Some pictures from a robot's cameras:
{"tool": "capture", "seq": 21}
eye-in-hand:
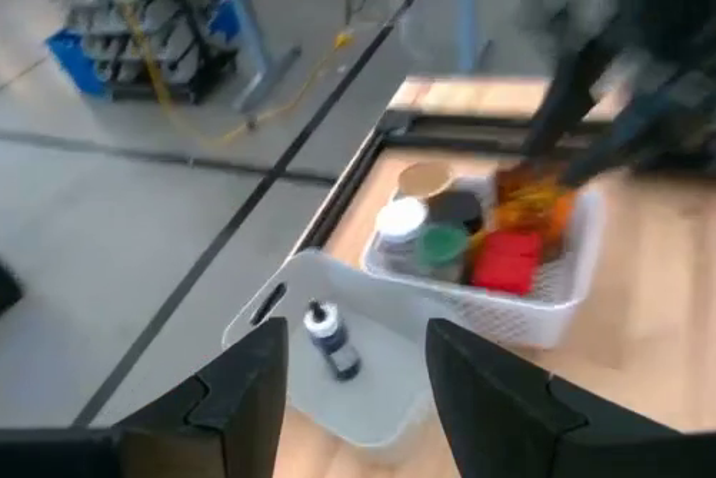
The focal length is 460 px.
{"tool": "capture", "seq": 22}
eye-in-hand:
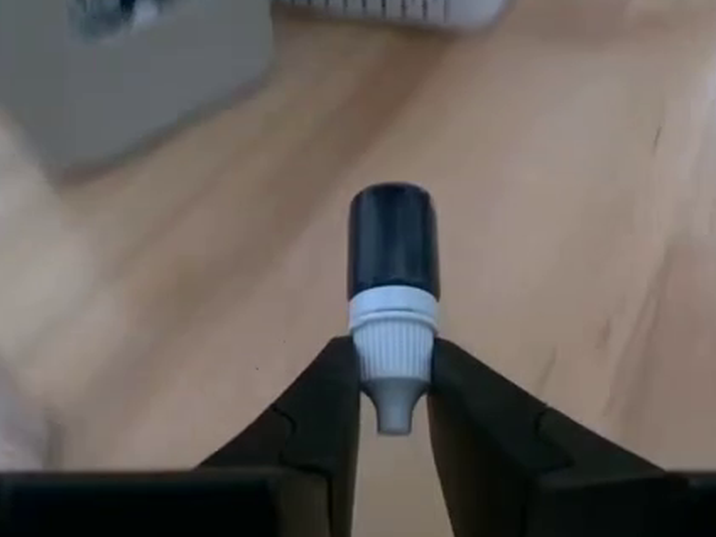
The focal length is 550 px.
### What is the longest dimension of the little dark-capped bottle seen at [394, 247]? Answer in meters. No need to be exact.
Somewhere around 0.05 m.

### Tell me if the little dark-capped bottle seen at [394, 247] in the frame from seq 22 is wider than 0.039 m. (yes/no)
no

